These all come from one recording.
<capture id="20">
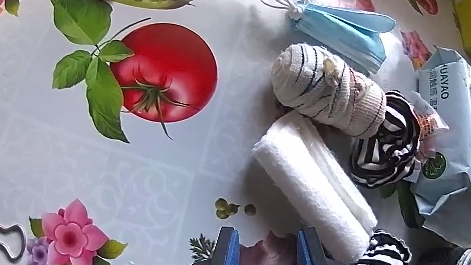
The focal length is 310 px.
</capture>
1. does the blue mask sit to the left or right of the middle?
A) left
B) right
B)
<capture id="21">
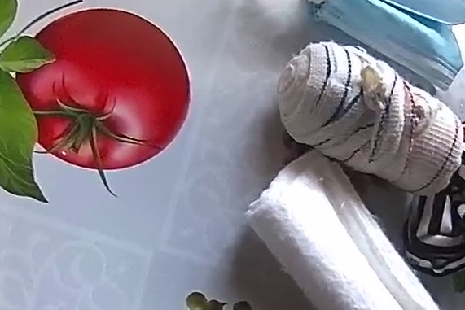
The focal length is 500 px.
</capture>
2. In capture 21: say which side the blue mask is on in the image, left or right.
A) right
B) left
A)
